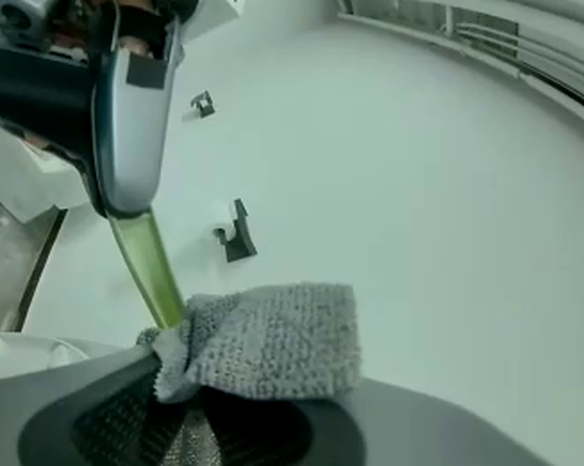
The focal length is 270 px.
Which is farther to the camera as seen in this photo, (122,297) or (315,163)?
(315,163)

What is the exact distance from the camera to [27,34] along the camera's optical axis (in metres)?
0.071

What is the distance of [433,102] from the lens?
3.732 feet

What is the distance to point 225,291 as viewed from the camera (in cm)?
74.8

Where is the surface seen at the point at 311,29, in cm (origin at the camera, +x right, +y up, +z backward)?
(30.8, 195.6, -230.6)

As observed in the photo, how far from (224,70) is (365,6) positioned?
146.1cm

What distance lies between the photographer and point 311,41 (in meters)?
2.038

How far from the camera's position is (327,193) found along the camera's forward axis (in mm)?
921

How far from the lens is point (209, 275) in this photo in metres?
0.789

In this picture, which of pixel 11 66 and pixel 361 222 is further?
pixel 361 222

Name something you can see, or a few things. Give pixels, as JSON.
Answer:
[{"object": "grey cloth", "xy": [265, 340]}]

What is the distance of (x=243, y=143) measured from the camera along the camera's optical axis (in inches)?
48.31

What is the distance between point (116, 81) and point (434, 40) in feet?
6.506

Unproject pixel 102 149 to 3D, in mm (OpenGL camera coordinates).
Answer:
(-80, 37, -94)

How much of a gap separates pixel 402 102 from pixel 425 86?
0.202 m

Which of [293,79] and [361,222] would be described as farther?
[293,79]

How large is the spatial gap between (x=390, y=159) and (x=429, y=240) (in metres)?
0.352

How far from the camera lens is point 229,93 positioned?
1.678 m
